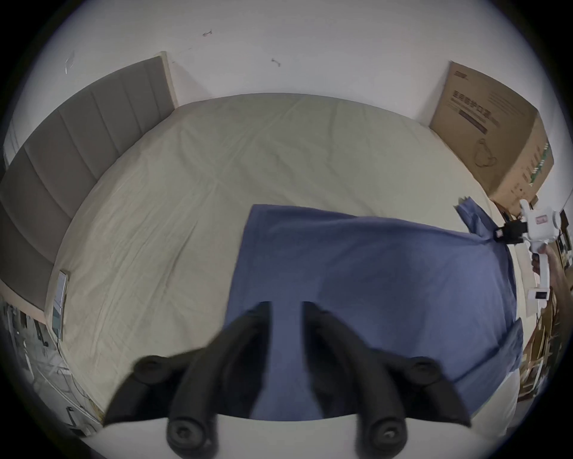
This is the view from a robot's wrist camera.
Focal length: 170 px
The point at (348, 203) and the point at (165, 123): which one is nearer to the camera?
the point at (348, 203)
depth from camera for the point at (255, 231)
approximately 21.7 cm
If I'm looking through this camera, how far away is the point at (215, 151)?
approximately 33.0 cm
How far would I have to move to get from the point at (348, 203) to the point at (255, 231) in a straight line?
approximately 14.6 cm
